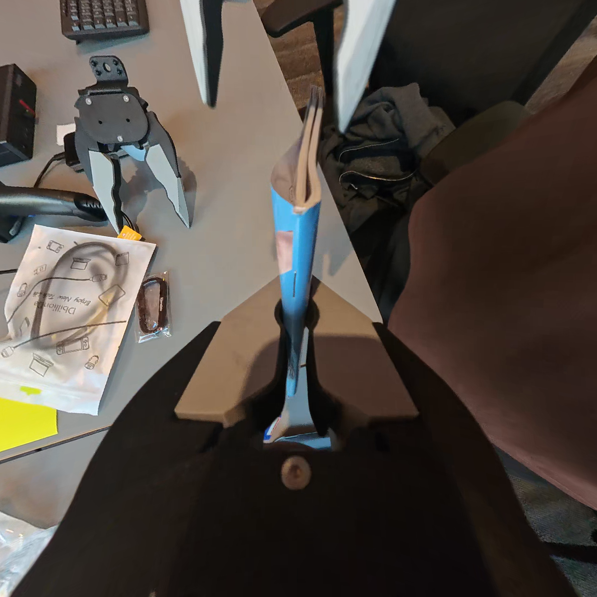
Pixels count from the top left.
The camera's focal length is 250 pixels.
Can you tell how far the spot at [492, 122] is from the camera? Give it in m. 0.451 m
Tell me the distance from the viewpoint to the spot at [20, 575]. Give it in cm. 30.5 cm
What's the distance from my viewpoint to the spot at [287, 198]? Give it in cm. 6.4 cm
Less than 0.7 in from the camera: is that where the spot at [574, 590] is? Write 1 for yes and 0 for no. 0
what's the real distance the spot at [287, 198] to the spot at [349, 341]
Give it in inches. 2.0 in
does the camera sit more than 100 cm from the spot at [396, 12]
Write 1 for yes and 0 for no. 0
